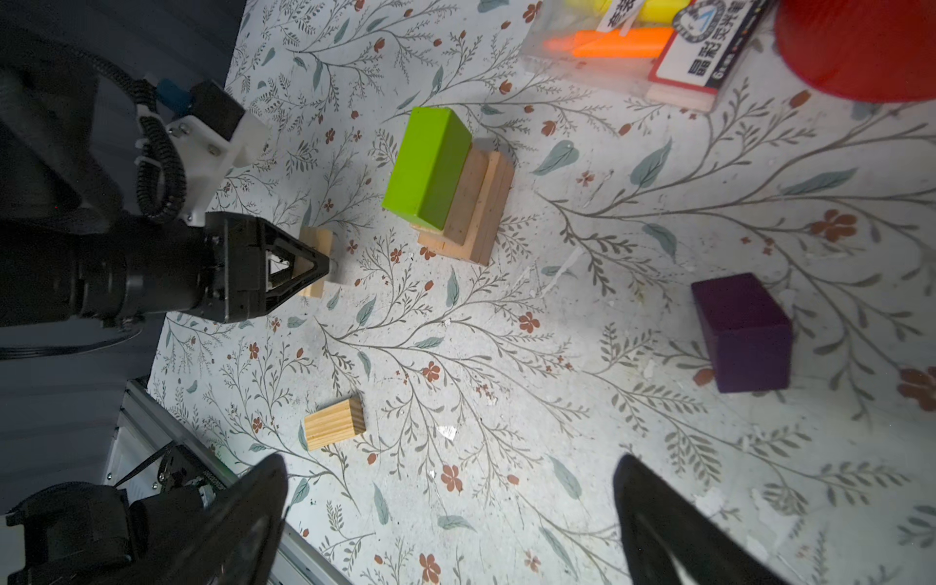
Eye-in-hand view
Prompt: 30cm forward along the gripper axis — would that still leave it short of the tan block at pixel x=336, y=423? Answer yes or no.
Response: No

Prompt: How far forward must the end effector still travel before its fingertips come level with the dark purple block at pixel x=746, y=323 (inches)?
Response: About 2.7in

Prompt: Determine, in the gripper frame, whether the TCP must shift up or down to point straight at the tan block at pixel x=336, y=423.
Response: Down

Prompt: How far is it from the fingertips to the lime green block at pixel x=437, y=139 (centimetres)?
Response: About 15.7cm

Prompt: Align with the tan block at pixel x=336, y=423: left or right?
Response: Left

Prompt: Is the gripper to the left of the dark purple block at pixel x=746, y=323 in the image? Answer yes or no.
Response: Yes

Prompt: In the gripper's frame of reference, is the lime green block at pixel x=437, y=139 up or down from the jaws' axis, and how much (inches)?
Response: Up: 2.9in

